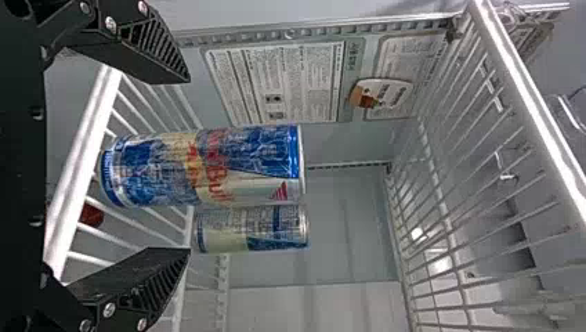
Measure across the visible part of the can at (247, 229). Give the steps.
True span ≈ 12.6 cm
Opposite edges: (194, 232), (307, 226)
Span in the image = √((307 - 194)² + (232 - 226)²) = 113 px
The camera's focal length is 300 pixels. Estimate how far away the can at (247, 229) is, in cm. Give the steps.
Depth = focal length × true span / span in the image = 300 × 12.6 / 113 = 33.5 cm
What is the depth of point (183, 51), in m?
0.293
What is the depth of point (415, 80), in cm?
34.3
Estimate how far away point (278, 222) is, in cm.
33.2
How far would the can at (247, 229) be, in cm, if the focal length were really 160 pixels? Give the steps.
Depth = focal length × true span / span in the image = 160 × 12.6 / 113 = 17.8 cm
